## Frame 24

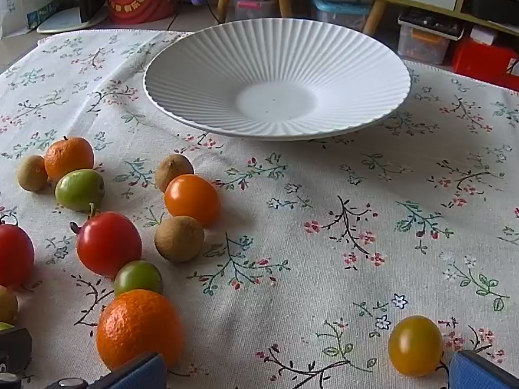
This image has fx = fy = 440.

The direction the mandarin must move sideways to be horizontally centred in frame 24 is right.
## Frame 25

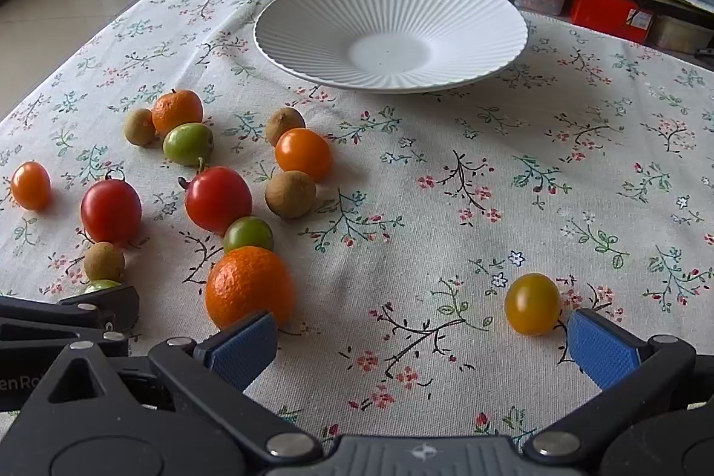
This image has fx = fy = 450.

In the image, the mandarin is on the left.
